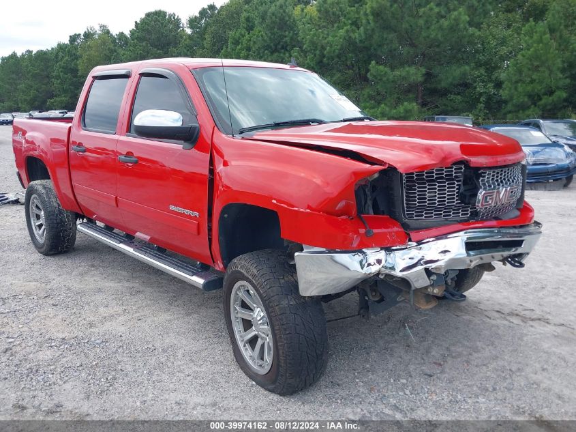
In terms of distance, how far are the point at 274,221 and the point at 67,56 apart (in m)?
81.4

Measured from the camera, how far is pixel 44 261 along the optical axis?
19.5 ft

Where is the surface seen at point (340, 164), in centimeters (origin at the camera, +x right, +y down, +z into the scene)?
(27, -27, 277)

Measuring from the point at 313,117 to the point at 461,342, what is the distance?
202 cm

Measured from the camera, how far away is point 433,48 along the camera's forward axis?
21.5m

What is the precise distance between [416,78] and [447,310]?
1756 cm

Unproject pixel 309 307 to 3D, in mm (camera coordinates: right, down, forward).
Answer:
(126, 526, 3051)

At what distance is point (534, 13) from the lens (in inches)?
1325

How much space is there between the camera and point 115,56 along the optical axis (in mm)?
73625

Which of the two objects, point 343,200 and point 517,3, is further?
point 517,3

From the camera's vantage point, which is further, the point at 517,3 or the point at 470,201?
the point at 517,3

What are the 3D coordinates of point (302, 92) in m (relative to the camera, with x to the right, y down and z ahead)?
(0.12, -1.02, 4.36)

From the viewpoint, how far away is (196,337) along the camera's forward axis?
13.1 ft

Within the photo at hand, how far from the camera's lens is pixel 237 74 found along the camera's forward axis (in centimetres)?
415

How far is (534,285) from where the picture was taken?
500 cm

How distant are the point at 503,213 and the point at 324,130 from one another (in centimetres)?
125

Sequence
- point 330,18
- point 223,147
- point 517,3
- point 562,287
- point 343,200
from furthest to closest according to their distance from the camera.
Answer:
point 517,3, point 330,18, point 562,287, point 223,147, point 343,200

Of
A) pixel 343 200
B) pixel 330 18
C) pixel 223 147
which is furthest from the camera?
pixel 330 18

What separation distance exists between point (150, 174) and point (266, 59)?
85.9 feet

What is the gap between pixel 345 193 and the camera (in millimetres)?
2744

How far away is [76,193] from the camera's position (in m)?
5.32

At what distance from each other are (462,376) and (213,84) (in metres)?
2.67

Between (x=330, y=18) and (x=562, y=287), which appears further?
(x=330, y=18)
